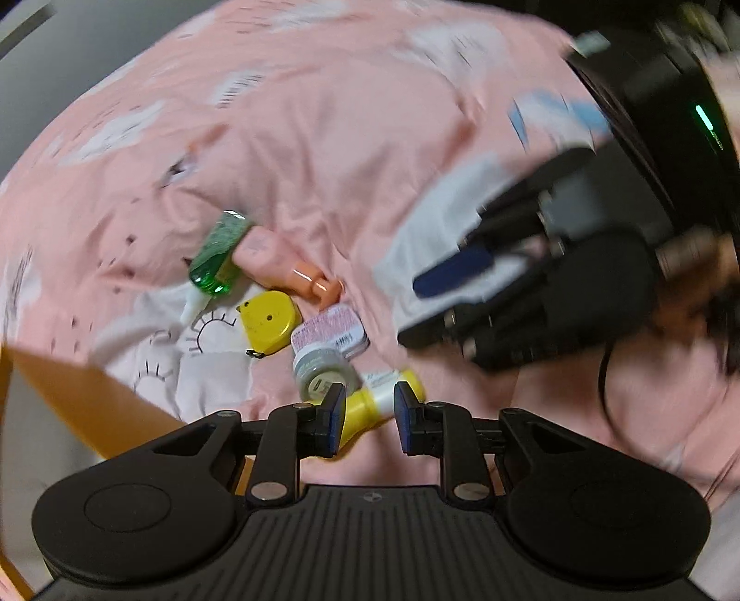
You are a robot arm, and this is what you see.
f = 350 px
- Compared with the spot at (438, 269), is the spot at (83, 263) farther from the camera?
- yes
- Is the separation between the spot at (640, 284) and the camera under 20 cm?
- yes
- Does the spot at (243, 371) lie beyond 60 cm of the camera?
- no
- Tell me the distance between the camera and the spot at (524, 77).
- 27 cm
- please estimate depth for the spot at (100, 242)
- 34 cm
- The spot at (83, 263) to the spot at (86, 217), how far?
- 7 cm
